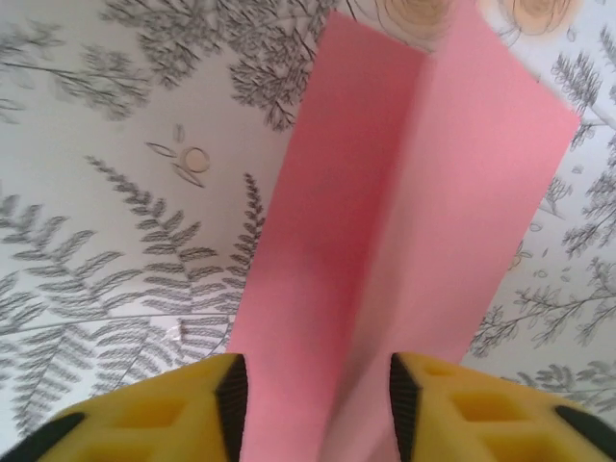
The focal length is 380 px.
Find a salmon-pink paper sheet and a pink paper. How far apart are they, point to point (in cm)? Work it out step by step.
Salmon-pink paper sheet: at (405, 231), depth: about 12.9 cm
Pink paper: at (300, 302), depth: about 13.0 cm
Gap across the image: about 4.4 cm
Depth gap = 13.0 - 12.9 = 0.1 cm
Straight-line distance = sqrt(gap across the image^2 + depth gap^2) = sqrt(4.4^2 + 0.1^2) = 4.4 cm
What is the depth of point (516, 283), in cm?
15.9
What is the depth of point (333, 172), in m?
0.121
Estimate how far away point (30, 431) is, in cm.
12.2
